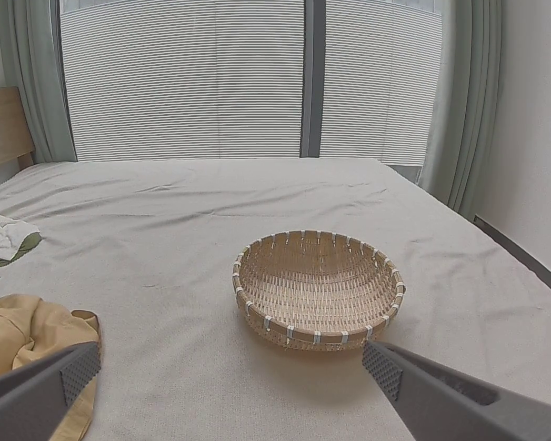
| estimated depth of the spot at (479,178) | 141.9 cm |
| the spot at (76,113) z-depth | 123.0 cm |
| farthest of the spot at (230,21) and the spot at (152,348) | the spot at (230,21) |
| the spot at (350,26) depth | 117.8 cm |
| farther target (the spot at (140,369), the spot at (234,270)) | the spot at (234,270) |
